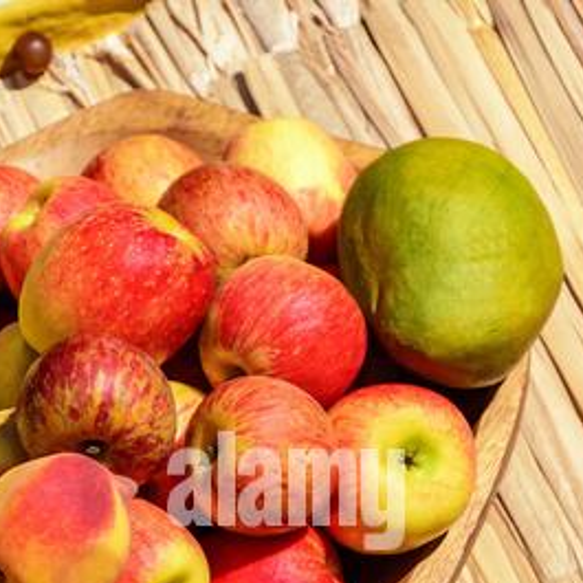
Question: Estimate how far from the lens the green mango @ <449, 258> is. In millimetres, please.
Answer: It's roughly 995 millimetres from the lens.

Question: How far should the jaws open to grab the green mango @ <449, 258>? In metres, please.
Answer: That'd be about 0.094 metres.

